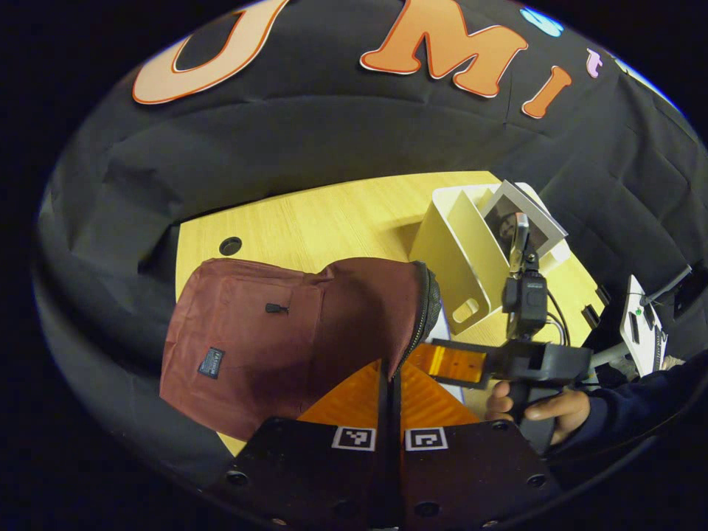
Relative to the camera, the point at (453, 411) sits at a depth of 7.6 cm.
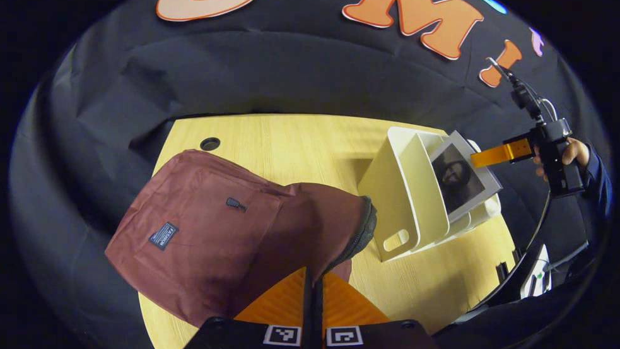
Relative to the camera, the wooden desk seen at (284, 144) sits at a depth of 55.3 cm.
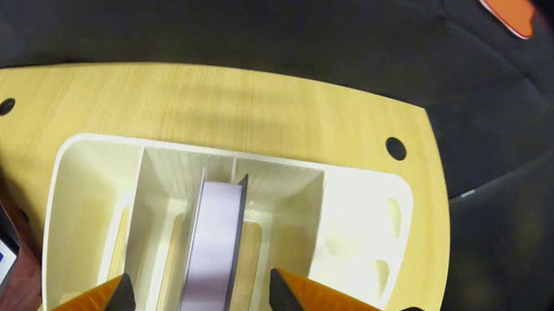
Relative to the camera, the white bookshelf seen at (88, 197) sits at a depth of 25.4 cm.
